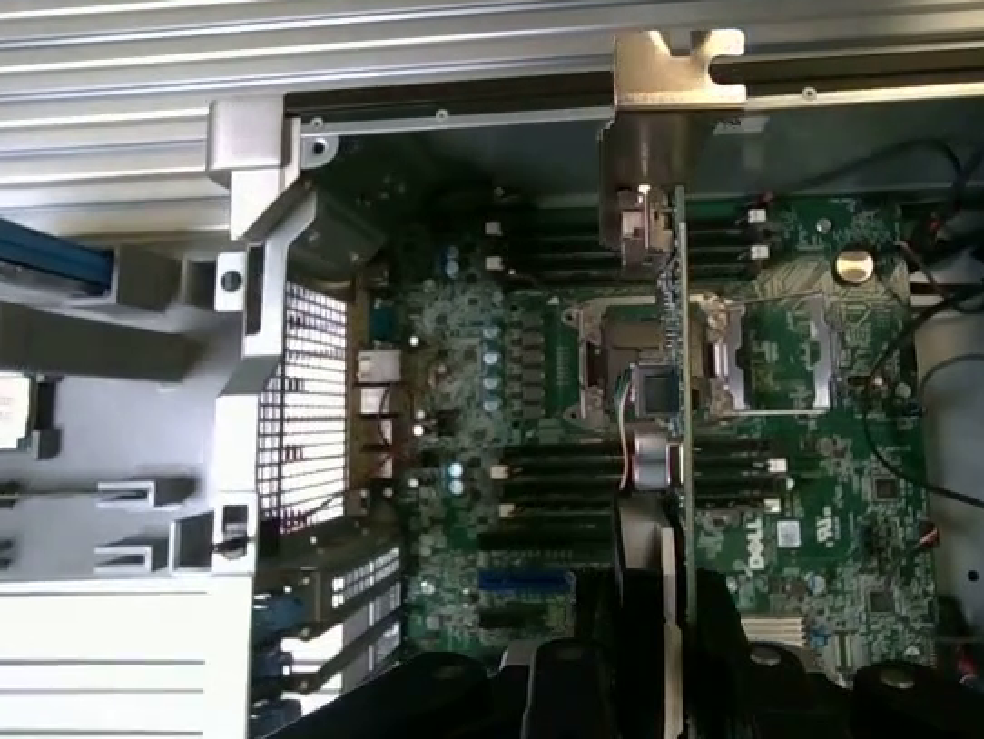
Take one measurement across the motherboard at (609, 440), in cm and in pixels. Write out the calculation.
Real size ≈ 30.5 cm
Endpoints: (362, 440), (921, 440)
Size in pixels = 921 - 362 = 559 px
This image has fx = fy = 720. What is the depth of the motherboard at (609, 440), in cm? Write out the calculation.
Depth = focal length * real size / size in pixels = 720 * 30.5 / 559 = 39.3 cm
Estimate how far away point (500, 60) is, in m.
0.459
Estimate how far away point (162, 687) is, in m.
0.421
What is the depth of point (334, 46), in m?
0.471
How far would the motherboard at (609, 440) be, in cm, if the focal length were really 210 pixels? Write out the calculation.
Depth = focal length * real size / size in pixels = 210 * 30.5 / 559 = 11.5 cm
